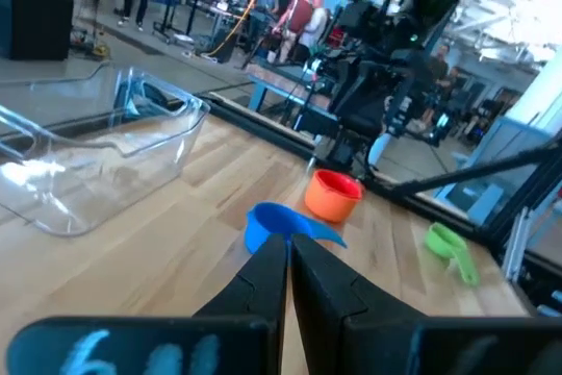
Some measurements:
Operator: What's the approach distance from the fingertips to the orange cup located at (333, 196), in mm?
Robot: 391
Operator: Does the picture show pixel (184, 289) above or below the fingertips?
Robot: below
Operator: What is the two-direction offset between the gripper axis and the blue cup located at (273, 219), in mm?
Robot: 5 right / 125 down
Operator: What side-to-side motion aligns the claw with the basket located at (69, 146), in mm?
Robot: 163 left
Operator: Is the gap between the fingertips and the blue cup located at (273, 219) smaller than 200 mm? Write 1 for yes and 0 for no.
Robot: 0
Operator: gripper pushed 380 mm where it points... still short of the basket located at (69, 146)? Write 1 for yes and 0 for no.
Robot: 0
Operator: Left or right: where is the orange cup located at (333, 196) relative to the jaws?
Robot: right
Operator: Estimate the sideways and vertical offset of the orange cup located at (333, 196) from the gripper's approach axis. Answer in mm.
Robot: 101 right / 132 down
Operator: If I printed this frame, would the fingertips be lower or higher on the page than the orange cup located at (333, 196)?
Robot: lower
